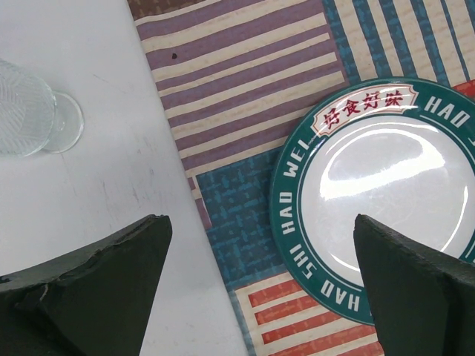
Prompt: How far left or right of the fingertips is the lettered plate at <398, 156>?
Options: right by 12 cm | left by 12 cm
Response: right by 12 cm

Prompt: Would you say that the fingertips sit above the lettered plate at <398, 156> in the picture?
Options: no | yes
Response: no

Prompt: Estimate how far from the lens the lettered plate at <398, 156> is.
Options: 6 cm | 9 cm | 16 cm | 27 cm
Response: 27 cm

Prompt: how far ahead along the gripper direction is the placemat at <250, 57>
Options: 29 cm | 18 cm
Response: 18 cm

